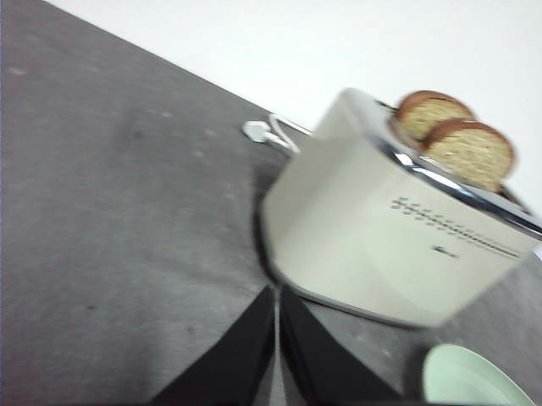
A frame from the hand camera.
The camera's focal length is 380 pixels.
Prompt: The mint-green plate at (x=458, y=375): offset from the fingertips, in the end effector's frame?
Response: 8.0in right, 10.4in down, 9.3in forward

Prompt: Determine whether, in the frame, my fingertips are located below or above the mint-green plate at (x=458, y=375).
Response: Above

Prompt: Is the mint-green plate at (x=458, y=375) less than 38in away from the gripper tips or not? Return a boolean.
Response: True

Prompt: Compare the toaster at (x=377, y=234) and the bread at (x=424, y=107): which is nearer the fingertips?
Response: toaster

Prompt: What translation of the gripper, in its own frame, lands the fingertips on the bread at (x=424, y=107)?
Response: 5.7in right, 1.0in up, 11.3in forward

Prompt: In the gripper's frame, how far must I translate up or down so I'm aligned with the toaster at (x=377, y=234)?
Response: 2.8in down

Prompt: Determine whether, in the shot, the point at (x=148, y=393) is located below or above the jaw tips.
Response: Below

